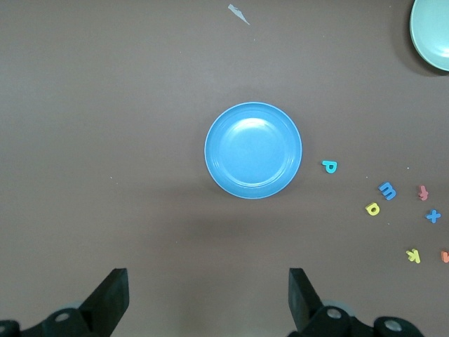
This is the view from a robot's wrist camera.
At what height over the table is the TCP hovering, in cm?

42.3

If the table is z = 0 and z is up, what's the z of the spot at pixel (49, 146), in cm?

0.0

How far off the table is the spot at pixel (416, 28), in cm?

2.2

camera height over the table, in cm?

57.5

